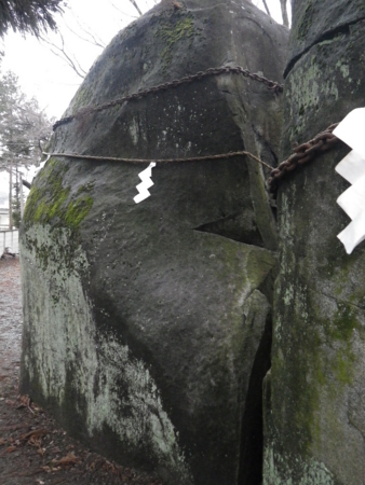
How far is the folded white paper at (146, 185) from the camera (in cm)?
270.0
